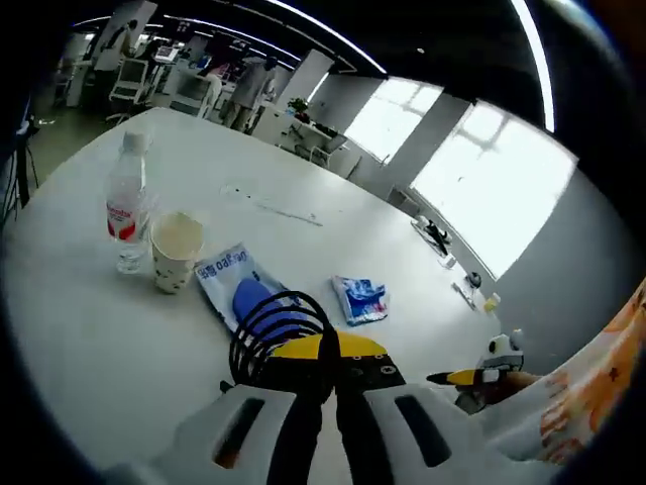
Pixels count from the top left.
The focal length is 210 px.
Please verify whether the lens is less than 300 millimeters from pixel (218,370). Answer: Yes
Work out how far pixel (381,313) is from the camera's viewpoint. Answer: Maybe 435 millimeters.
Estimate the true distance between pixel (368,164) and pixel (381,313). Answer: About 1527 millimeters apart.
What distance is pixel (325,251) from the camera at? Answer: Somewhere near 508 millimeters.
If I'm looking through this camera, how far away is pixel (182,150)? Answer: Around 452 millimeters.
